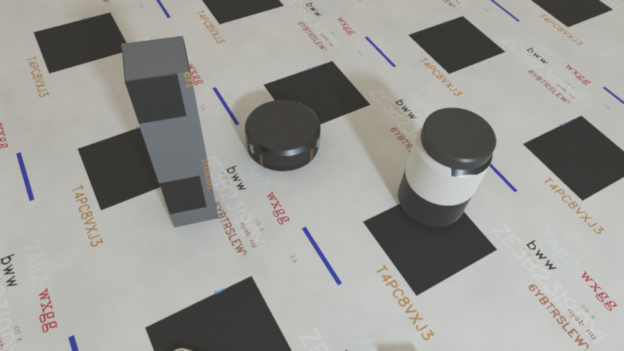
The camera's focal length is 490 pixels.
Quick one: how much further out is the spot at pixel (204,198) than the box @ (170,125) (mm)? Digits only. 88
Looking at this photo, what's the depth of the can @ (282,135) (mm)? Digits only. 533
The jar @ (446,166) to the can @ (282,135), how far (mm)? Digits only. 185
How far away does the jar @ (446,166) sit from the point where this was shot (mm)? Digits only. 435
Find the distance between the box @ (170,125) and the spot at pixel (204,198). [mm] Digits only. 107
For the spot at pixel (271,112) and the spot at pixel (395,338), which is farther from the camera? spot at pixel (271,112)
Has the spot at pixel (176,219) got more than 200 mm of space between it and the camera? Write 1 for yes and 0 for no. 1
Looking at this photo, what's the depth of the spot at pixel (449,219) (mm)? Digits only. 498
